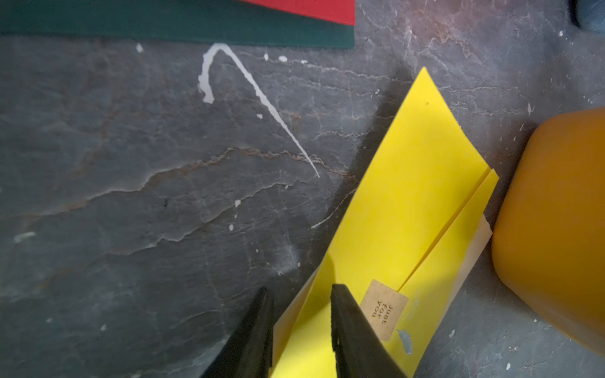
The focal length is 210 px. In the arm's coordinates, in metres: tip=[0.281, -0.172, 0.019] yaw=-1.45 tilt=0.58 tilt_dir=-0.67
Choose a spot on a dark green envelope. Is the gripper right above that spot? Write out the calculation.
Dark green envelope: pixel (163, 29)
Where the gripper would land: (295, 291)
Gap right in the image ~ -0.049 m
Gap up in the image ~ 0.102 m
Image right, in the arm's axes = (cos(yaw), sin(yaw)) = (cos(-1.45), sin(-1.45)) = (0.121, -0.993)
Image up, in the arm's axes = (-sin(yaw), cos(yaw)) = (0.993, 0.121)
Move = gap right * image right + gap up * image up = -0.049 * (0.121, -0.993) + 0.102 * (0.993, 0.121) = (0.095, 0.061) m
New position = tip + move = (0.281, -0.172) + (0.095, 0.061) = (0.376, -0.111) m
Length of the move = sqrt(0.095**2 + 0.061**2) = 0.113 m
Lined up (within 0.02 m)? 0.113 >= 0.02, so no
